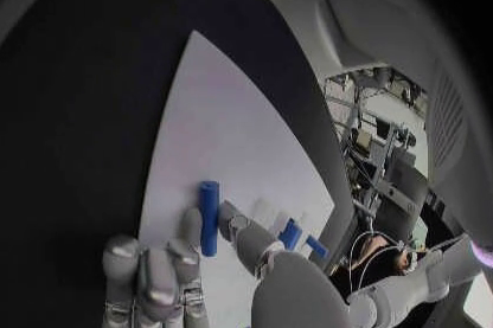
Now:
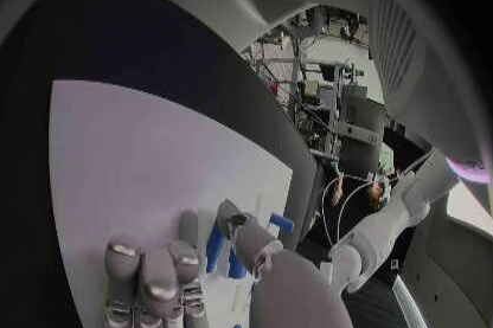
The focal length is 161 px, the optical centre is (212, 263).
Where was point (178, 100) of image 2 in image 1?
[267, 96]
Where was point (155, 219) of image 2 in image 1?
[226, 181]
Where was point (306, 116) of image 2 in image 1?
[353, 164]
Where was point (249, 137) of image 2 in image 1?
[308, 154]
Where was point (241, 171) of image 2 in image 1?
[295, 179]
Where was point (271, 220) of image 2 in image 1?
[308, 241]
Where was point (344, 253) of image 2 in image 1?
[362, 302]
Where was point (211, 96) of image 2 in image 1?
[289, 106]
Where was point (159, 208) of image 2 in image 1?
[231, 174]
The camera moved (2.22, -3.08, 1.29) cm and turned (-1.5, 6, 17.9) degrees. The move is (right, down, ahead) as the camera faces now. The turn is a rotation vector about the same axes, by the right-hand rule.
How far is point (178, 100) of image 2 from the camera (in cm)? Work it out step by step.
In image 1: (267, 96)
Lens distortion: too large to triangulate
Depth: about 9.0 cm
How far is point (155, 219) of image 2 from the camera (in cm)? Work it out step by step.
In image 1: (226, 181)
Lens distortion: too large to triangulate
Depth: about 11.3 cm
